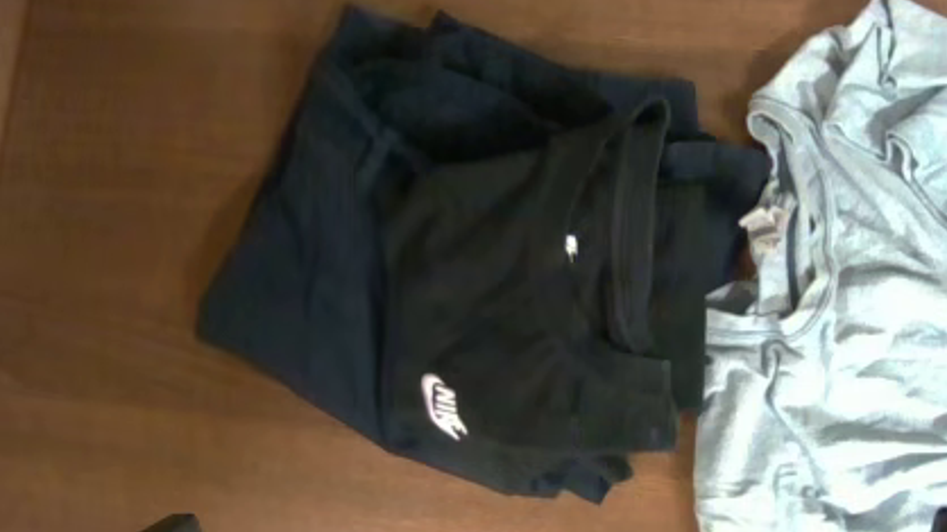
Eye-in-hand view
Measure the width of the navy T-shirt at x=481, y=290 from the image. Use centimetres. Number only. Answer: 29.6
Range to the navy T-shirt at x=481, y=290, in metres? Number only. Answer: 0.398
